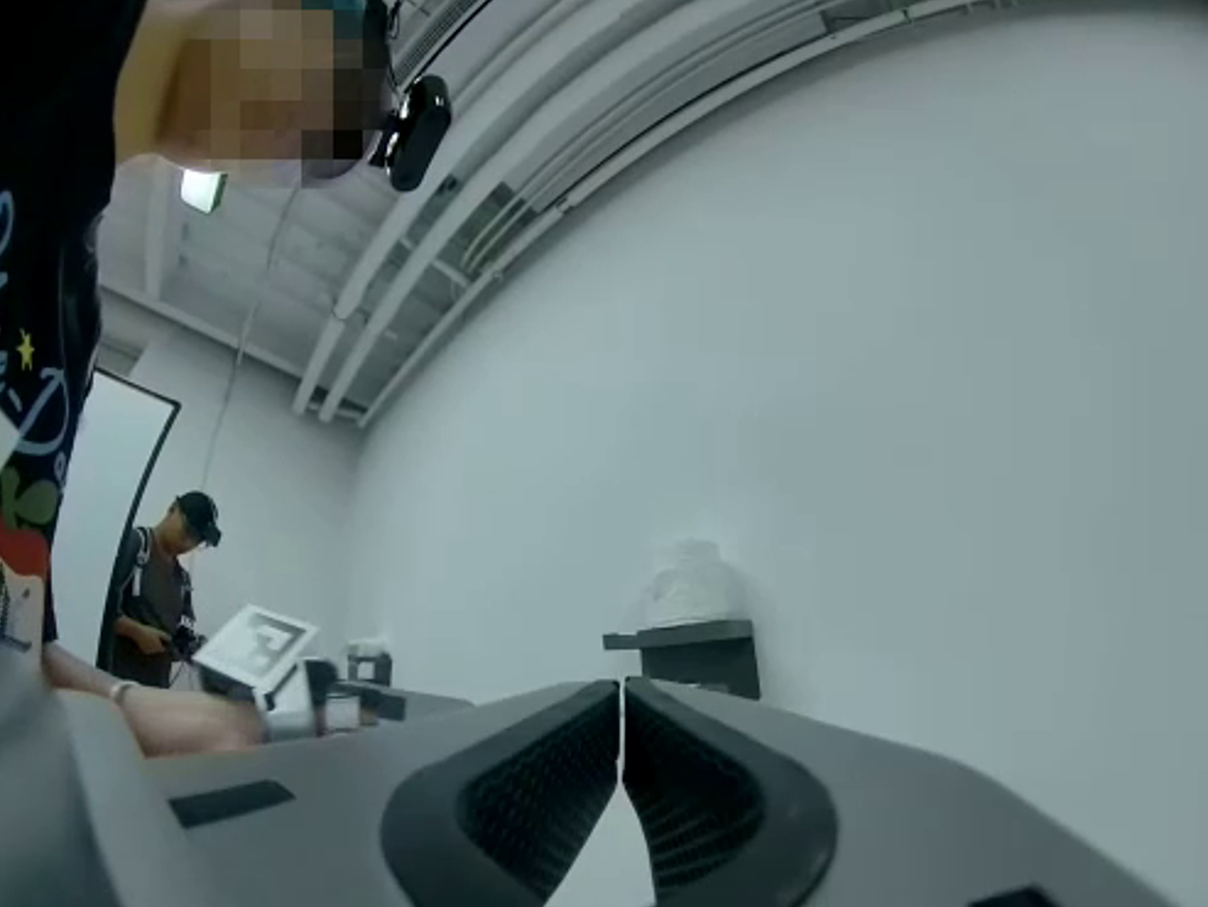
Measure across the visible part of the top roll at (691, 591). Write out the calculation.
Actual size: about 9.3 cm
Opposite edges: (686, 540), (695, 620)
Size in the image = sqrt((695 - 686)^2 + (620 - 540)^2) = 81 px
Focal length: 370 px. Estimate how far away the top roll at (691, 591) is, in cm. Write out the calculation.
Depth = focal length * actual size / size in the image = 370 * 9.3 / 81 = 42.5 cm
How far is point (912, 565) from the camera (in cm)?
34.5
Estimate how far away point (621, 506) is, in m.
0.635
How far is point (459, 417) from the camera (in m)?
1.214
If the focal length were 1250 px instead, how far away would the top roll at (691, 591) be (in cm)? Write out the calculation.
Depth = focal length * actual size / size in the image = 1250 * 9.3 / 81 = 143.5 cm
